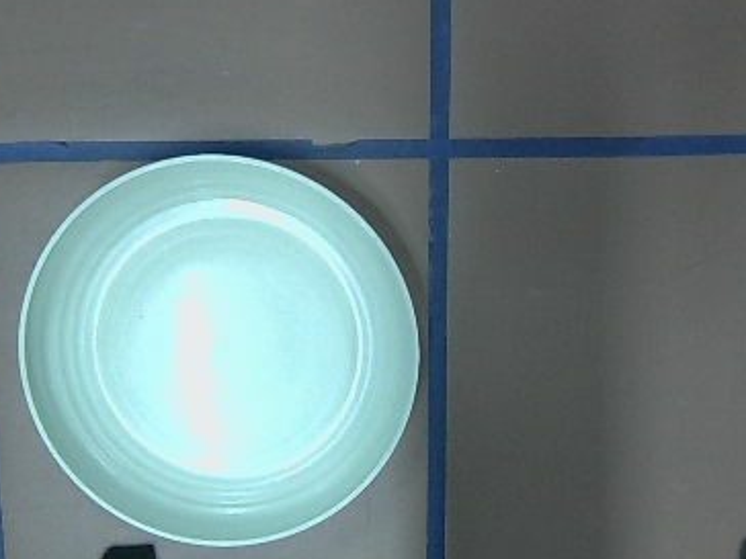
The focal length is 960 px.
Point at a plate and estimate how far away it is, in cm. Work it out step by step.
Position in the image: (222, 336)
Edge pixels: (19, 351), (419, 351)
Apparent span = 419 - 19 = 400 px
Physical span: about 19.9 cm
Depth = focal length * physical span / apparent span = 960 * 19.9 / 400 = 47.8 cm
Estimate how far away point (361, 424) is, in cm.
49.5
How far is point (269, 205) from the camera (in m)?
0.48
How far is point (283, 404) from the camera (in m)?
0.50
